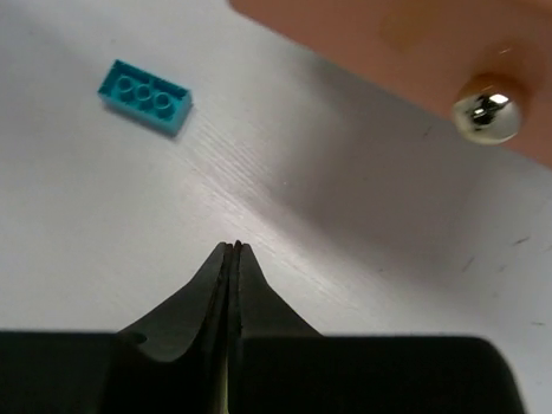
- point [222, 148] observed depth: 36 centimetres
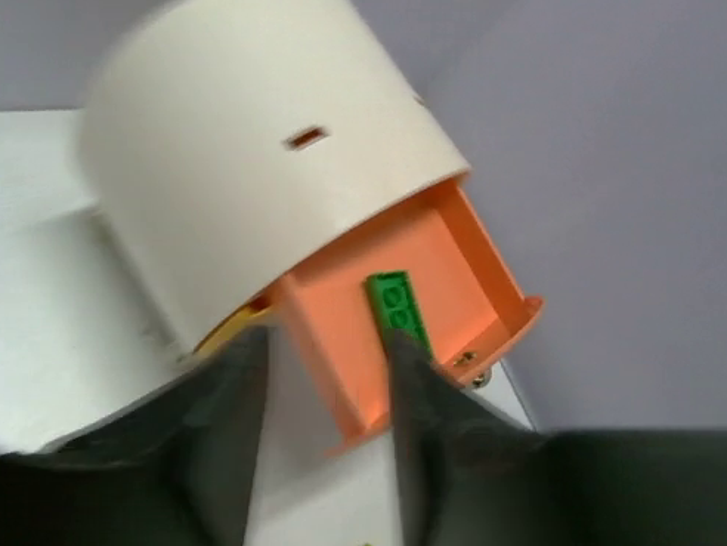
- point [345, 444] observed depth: 32 centimetres
